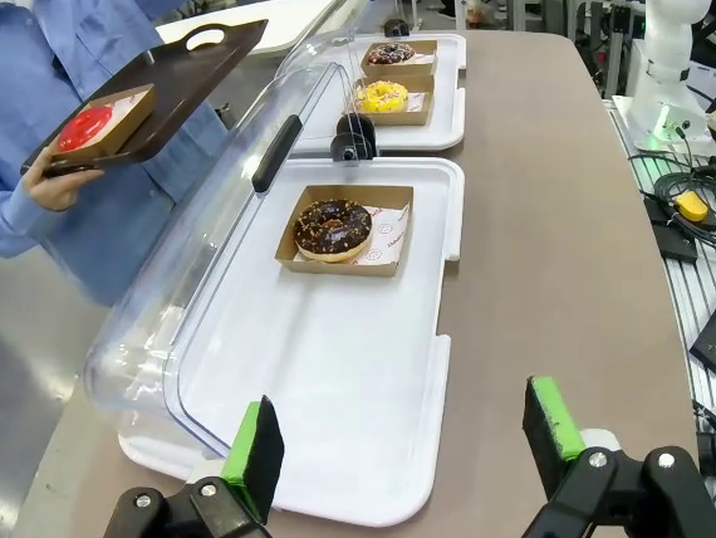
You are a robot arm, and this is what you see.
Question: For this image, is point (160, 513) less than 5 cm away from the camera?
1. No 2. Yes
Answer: 1.

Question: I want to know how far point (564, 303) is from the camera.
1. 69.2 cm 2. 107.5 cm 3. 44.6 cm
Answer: 3.

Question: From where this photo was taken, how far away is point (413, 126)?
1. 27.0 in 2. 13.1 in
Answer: 1.

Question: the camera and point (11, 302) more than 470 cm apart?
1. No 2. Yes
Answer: 1.

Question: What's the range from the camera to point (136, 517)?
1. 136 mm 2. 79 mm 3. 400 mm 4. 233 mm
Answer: 2.

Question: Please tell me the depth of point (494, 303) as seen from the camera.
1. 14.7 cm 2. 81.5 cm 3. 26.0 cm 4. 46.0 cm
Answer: 4.

